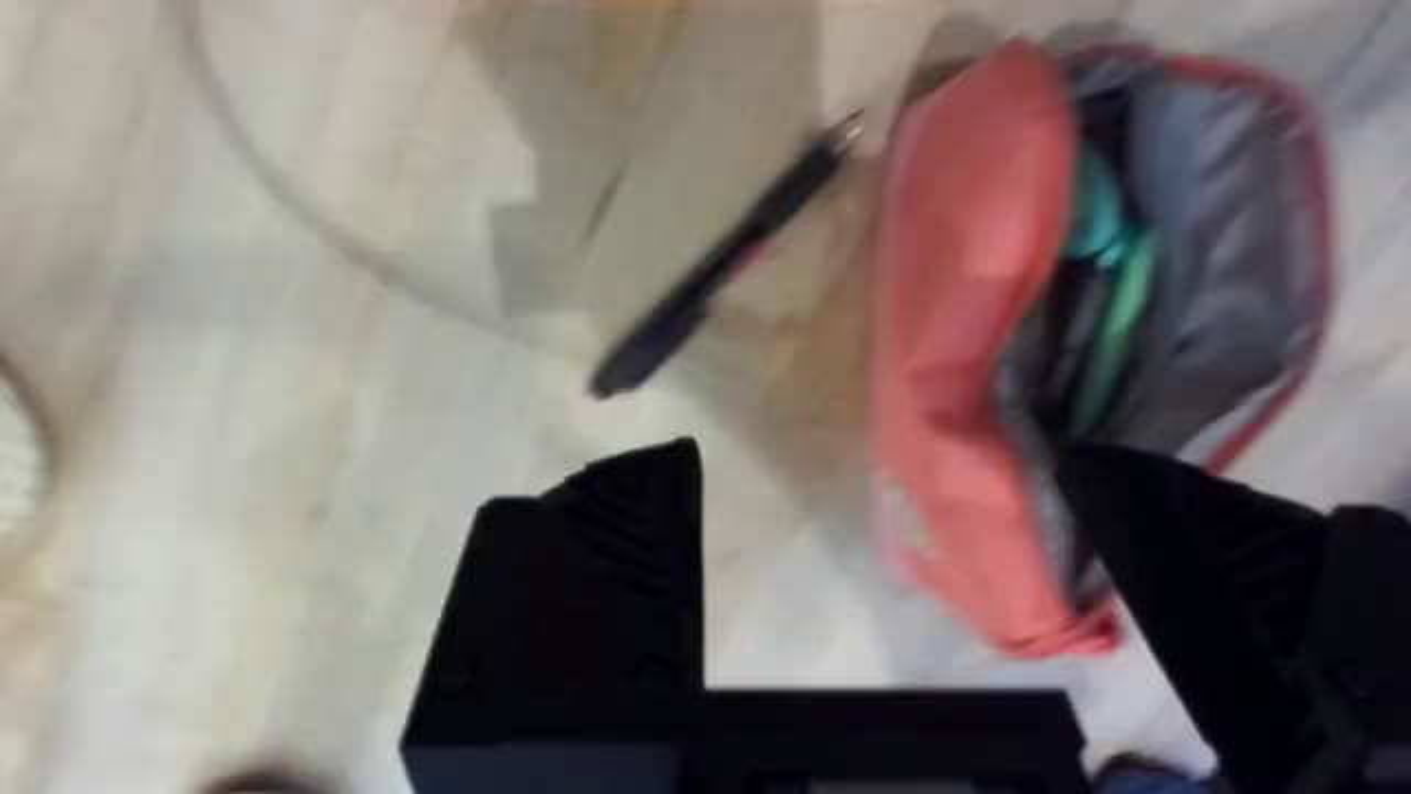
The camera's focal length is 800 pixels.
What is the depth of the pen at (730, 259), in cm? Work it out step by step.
Physical size ~ 13.9 cm
Endpoints: (598, 396), (860, 125)
Apparent size = sqrt((860 - 598)**2 + (396 - 125)**2) = 377 px
Depth = focal length * physical size / apparent size = 800 * 13.9 / 377 = 29.5 cm
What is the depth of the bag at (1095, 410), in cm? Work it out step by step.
Physical size ~ 19.9 cm
Endpoints: (1082, 652), (1115, 47)
Apparent size = sqrt((1115 - 1082)**2 + (652 - 47)**2) = 606 px
Depth = focal length * physical size / apparent size = 800 * 19.9 / 606 = 26.3 cm
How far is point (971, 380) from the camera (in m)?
0.26
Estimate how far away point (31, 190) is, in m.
0.27
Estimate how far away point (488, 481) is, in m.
0.33
